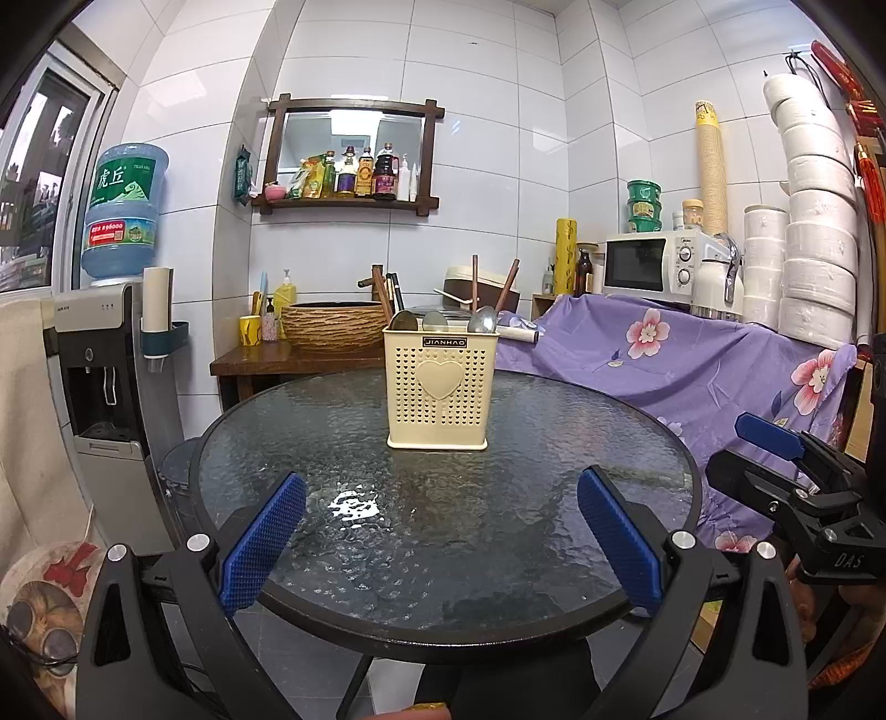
Which half of the photo could you skip when looking for the part of the purple floral cloth near 687,371, right or left?
=> Left.
If the purple floral cloth near 687,371 were pushed sideways toward the image's nearest edge, would it go left or right?
=> Right.
